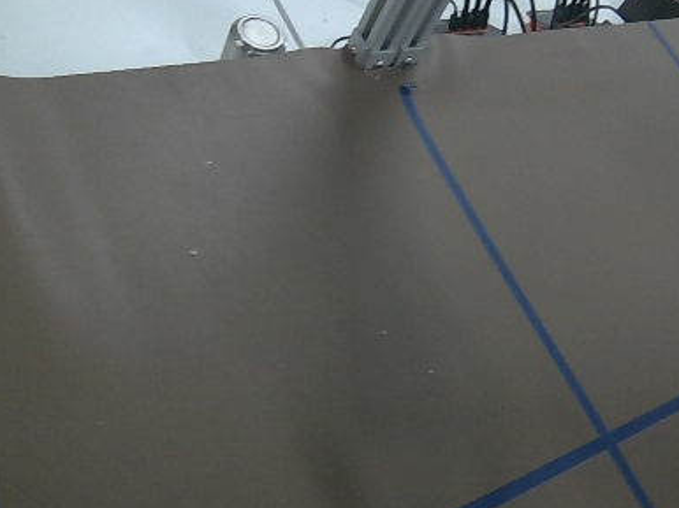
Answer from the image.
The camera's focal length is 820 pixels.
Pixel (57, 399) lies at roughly 48.3 centimeters from the camera.
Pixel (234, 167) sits 61.5 centimeters from the camera.
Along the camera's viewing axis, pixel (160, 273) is 54.8 centimeters out.
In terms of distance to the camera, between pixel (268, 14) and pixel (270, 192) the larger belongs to pixel (268, 14).
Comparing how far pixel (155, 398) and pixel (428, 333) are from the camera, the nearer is pixel (155, 398).
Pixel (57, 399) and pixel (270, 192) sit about 21.5 centimeters from each other.
